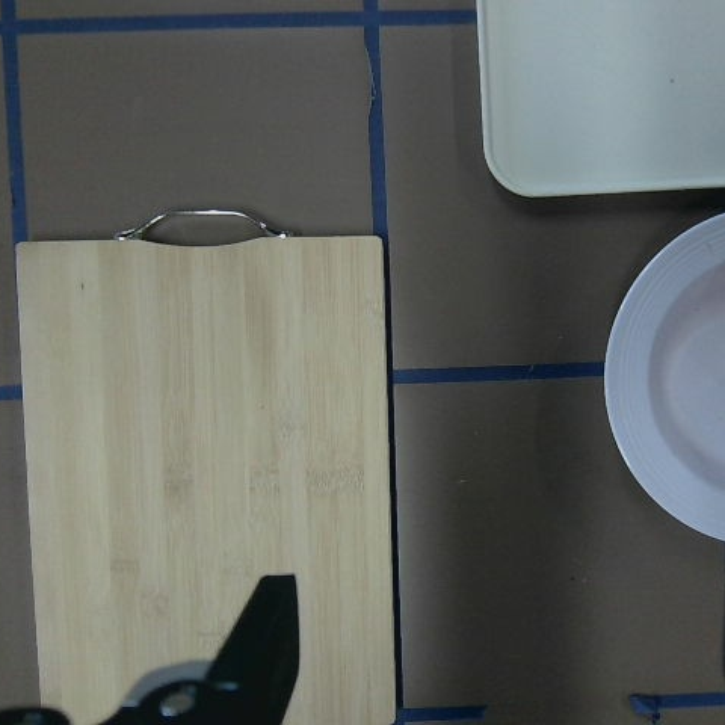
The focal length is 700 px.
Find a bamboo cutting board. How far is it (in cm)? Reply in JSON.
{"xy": [206, 431], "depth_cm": 48.4}
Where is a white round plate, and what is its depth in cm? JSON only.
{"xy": [710, 438], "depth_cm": 48.6}
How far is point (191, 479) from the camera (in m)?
0.485
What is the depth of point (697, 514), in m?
0.469
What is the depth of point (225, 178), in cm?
48.1
